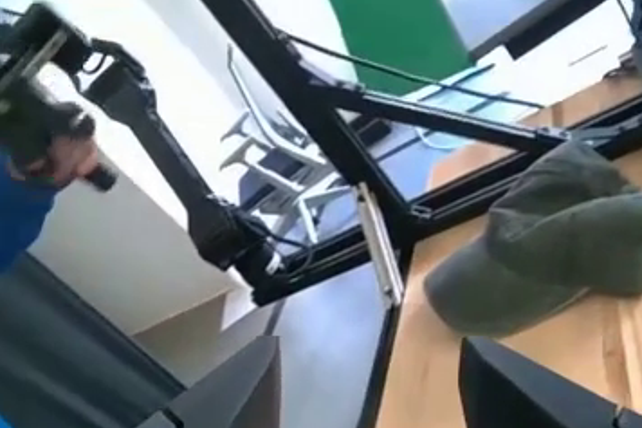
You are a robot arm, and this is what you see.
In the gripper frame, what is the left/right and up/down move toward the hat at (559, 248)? right by 19.0 cm / down by 11.1 cm
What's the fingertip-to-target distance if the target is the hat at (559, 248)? about 43.5 cm
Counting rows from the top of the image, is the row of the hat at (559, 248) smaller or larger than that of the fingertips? smaller
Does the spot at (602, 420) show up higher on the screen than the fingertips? no
